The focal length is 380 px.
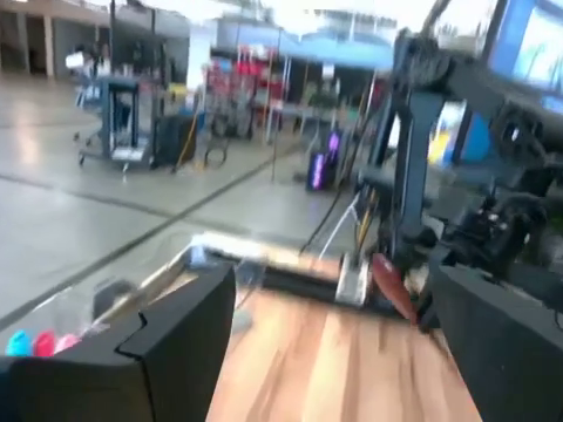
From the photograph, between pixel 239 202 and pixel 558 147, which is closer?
pixel 558 147

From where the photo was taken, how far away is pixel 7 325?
173.0 cm

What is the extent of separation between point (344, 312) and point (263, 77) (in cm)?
475.3

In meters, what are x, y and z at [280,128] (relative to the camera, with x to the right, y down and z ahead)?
(-0.001, -1.145, 5.287)

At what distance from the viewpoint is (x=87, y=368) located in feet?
0.154

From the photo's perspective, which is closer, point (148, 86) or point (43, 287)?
point (43, 287)

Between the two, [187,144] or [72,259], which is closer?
[72,259]

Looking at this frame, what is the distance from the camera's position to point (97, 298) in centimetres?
57.1

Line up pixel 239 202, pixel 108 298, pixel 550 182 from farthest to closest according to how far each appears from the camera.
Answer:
pixel 239 202 → pixel 108 298 → pixel 550 182

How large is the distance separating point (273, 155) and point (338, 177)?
54.57 inches

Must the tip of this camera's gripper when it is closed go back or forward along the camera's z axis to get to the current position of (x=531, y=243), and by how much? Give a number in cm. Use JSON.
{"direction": "forward", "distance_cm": 25.3}

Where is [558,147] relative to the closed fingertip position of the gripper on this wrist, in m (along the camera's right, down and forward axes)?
(0.259, -0.084, 0.251)

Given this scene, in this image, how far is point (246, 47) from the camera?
4885 millimetres

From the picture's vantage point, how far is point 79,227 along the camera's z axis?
2.731m

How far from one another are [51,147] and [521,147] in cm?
505.2

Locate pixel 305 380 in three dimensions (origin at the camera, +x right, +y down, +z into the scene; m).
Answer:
(0.031, 0.217, 0.483)

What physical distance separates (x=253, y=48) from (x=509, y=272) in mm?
5045

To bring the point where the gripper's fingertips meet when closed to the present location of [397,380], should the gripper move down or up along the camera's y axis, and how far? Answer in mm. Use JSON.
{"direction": "down", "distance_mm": 209}

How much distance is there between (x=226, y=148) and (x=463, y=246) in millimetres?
5277

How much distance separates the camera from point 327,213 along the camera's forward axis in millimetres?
3746

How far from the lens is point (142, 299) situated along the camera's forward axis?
23.11 inches

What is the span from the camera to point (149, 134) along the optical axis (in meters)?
3.997

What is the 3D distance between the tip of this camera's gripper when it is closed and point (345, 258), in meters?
0.693

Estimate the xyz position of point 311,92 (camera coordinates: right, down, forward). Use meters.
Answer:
(0.394, -1.547, 4.935)

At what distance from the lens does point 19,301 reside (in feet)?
6.230

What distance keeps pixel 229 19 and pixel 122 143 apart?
83.75 inches

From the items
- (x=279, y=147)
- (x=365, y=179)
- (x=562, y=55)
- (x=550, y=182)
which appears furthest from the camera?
(x=279, y=147)
